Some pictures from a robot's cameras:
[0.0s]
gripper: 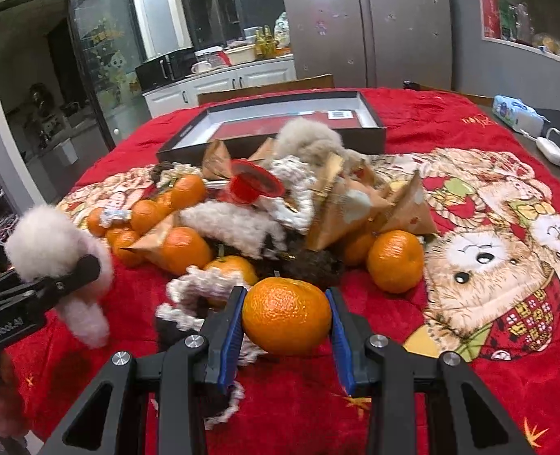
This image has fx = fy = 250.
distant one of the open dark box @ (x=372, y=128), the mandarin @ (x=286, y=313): The open dark box
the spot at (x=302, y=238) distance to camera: 159 millimetres
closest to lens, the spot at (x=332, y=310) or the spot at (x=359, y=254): The spot at (x=332, y=310)
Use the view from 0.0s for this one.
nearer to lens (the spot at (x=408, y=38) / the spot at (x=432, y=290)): The spot at (x=432, y=290)
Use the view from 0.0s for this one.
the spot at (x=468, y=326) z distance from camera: 119 millimetres
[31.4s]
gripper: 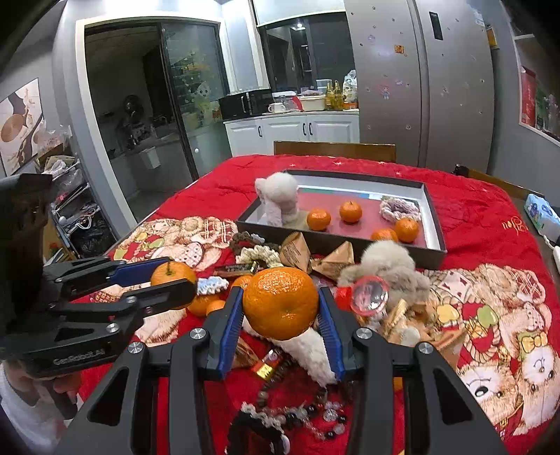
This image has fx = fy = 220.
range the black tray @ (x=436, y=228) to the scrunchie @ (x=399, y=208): 86 millimetres
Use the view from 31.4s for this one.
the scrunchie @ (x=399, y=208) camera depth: 338 millimetres
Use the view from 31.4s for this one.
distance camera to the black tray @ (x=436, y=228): 266 millimetres
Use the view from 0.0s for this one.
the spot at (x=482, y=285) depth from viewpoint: 136 millimetres
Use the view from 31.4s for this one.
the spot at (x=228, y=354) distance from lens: 74 millimetres
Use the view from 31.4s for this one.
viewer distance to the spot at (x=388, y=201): 337 millimetres
